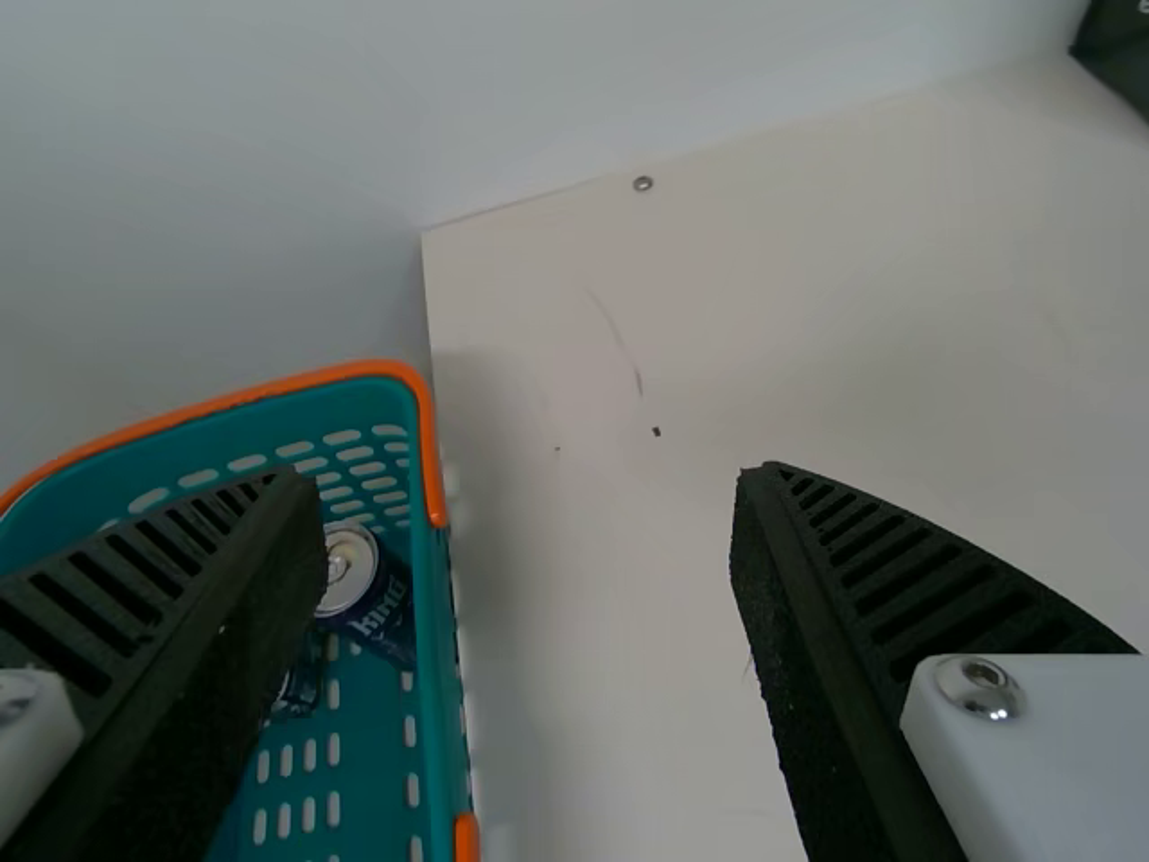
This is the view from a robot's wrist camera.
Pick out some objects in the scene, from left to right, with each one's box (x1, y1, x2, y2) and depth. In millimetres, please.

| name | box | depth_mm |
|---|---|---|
| teal plastic basket | [0, 361, 478, 862] | 471 |
| black object | [0, 469, 327, 862] | 79 |
| black object | [269, 629, 327, 720] | 477 |
| dark blue can | [316, 521, 415, 670] | 375 |
| black object | [731, 463, 1136, 862] | 87 |

